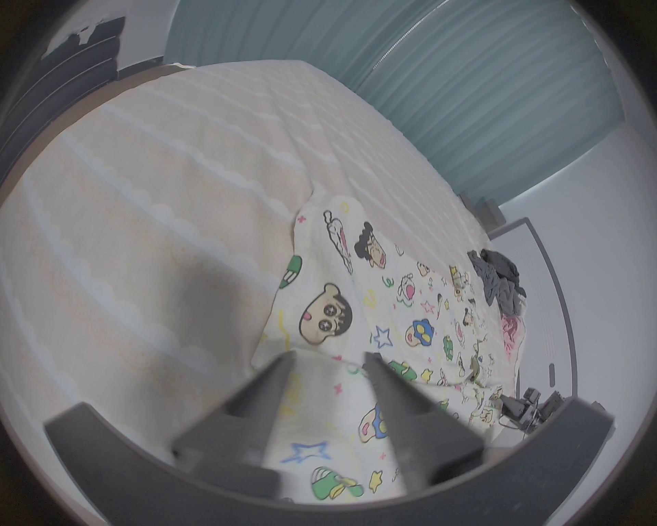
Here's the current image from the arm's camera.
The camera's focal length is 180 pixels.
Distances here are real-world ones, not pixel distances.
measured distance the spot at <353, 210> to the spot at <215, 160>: 16.3 centimeters
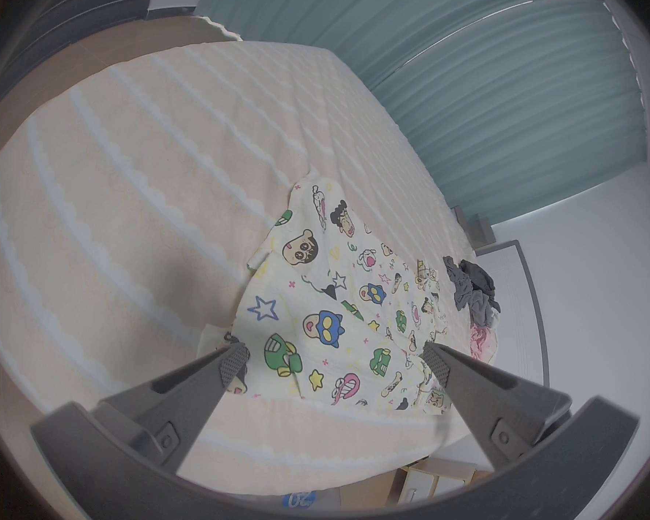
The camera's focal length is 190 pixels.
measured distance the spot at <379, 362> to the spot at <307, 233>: 21.6 centimeters
